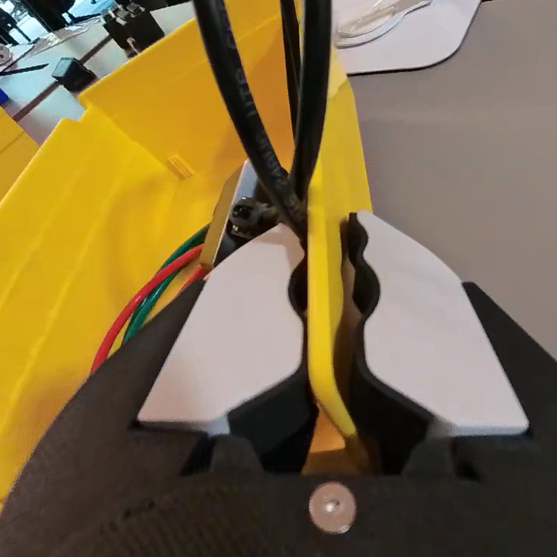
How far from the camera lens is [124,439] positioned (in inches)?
2.71

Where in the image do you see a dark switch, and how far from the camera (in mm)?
(245,212), 209 mm

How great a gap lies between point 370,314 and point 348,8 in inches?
17.55

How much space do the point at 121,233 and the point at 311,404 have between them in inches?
10.42

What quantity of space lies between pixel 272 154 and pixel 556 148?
0.207 meters

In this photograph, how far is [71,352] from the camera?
10.20 inches

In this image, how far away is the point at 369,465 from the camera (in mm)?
104

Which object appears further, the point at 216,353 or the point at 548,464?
the point at 216,353

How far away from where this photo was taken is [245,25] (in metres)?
0.262

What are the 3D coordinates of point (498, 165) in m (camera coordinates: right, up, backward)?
(0.139, 0.071, -0.220)

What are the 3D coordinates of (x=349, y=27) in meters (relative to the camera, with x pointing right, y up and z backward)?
(0.076, 0.263, -0.375)

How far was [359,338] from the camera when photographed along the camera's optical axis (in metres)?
0.080

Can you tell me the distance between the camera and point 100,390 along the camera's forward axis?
77 millimetres

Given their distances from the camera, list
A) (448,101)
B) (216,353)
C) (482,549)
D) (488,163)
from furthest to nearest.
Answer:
1. (448,101)
2. (488,163)
3. (216,353)
4. (482,549)

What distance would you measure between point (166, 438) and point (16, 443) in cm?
19.7

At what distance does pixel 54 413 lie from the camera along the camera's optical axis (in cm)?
24.2

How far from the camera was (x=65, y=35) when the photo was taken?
3.432 feet

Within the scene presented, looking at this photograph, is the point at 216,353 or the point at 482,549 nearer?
the point at 482,549

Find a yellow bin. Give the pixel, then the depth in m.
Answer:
(72,276), 0.274 m
